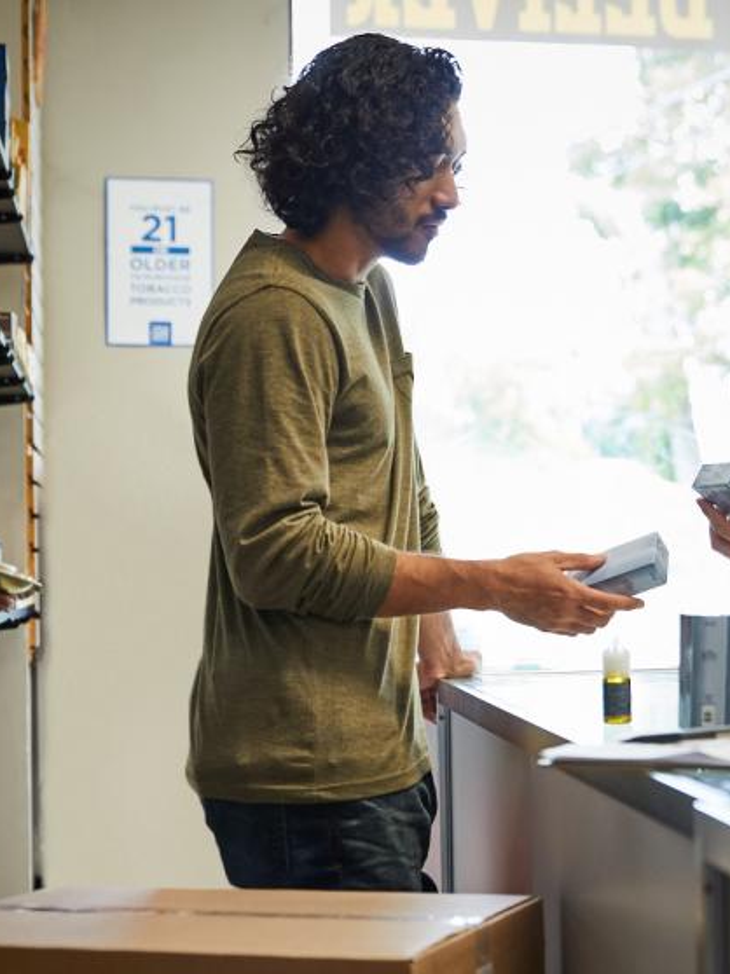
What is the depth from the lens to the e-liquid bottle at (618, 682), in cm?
194.9
